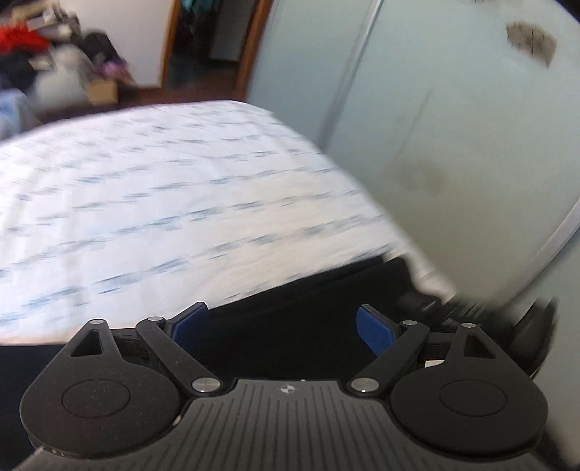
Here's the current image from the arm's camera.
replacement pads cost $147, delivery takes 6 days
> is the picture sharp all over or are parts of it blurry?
the gripper up front is fairly sharp, but the rest of the scene is blurry.
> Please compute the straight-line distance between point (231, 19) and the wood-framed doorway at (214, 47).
0.56 meters
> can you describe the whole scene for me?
it looks like a bedroom seen from just behind a black gripper with blue pads. a white cover with rows of grey marks is spread out ahead, with a dark area below it. behind that there's a pale wall on the right, a wood-framed opening at the top and some blurry clutter at the upper left.
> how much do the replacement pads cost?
$147
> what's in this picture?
a black two-fingered gripper with blue tips in front of a white patterned cover, with a pale wall and a doorway behind.
